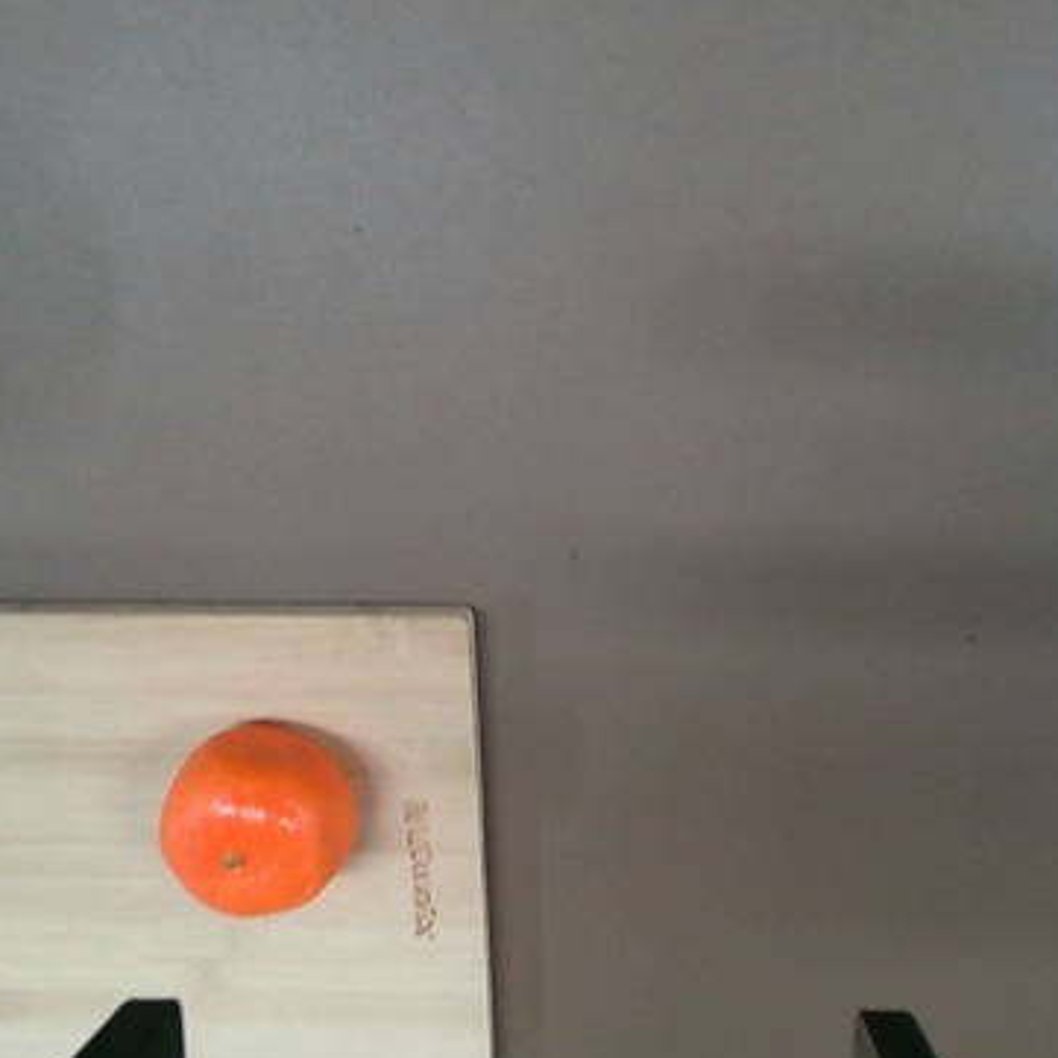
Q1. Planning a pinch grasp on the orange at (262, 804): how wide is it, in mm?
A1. 73 mm, roughly.

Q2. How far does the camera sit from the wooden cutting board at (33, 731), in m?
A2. It's about 0.480 m away.

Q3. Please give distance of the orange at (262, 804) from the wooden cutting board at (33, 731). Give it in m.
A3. Approximately 0.125 m.

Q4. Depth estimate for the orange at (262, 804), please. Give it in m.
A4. 0.430 m.

